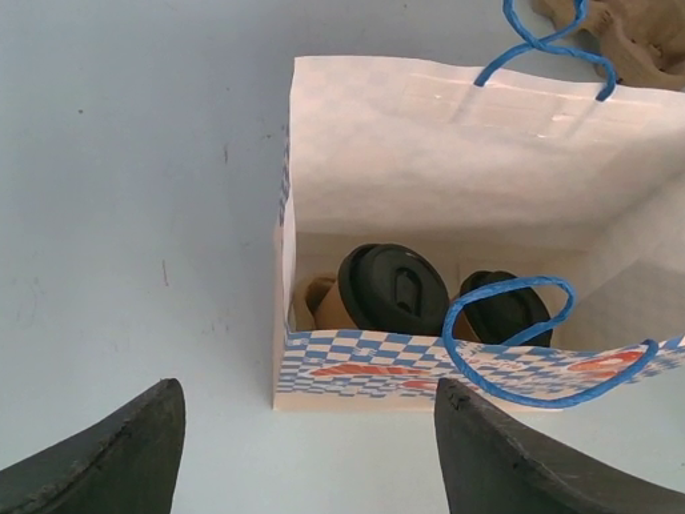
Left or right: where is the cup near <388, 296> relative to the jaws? right
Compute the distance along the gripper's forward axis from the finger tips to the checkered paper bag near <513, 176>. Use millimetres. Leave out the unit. 266
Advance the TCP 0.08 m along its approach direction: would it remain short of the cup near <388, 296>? yes
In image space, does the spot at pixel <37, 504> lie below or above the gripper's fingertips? below
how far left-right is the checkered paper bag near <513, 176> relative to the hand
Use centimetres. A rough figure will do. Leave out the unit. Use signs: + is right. +15
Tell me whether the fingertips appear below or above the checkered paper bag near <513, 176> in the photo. below
